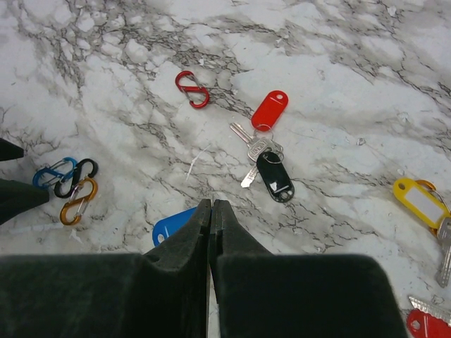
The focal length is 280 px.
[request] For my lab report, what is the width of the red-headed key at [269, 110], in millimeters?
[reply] 23 millimeters
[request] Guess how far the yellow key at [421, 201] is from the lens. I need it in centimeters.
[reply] 21.9 centimeters
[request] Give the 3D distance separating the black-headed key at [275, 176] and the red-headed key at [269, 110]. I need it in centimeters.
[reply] 6.6 centimeters
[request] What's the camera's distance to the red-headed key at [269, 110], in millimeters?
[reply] 270 millimeters
